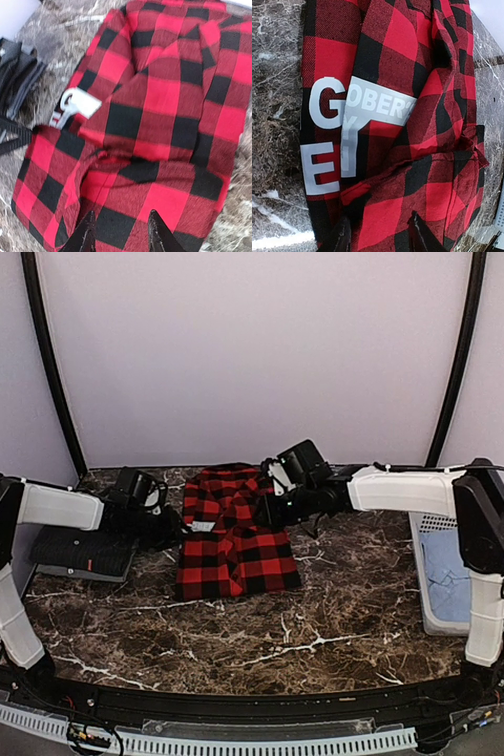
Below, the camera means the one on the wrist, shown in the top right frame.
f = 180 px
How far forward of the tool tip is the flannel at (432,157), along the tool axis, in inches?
Something like 2.5 in.
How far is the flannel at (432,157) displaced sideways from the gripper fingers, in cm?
Probably 4.7 cm right.
